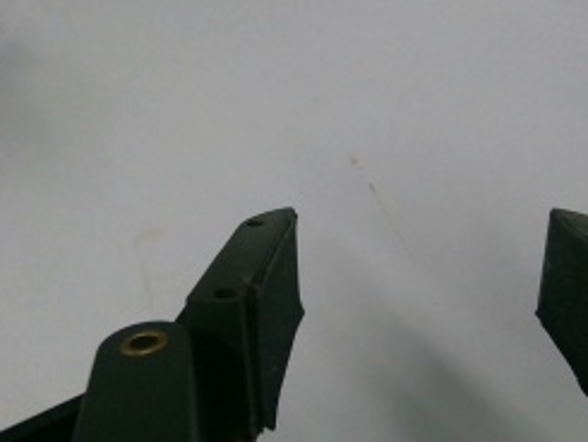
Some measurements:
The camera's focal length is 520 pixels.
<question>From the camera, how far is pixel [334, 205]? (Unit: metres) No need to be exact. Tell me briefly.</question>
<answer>Pixel [334, 205] lies at roughly 0.17 m from the camera.</answer>
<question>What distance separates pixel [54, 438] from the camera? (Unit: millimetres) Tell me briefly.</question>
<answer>Pixel [54, 438] appears at a camera distance of 71 mm.</answer>
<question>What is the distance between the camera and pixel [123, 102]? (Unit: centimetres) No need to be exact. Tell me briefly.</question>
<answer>Pixel [123, 102] appears at a camera distance of 22 cm.</answer>
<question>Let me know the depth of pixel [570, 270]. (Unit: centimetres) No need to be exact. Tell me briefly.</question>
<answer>The camera is separated from pixel [570, 270] by 9 cm.</answer>
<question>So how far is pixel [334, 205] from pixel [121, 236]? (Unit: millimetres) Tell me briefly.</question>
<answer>The distance from pixel [334, 205] to pixel [121, 236] is 70 mm.</answer>
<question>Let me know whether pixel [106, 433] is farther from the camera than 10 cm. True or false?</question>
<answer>false</answer>
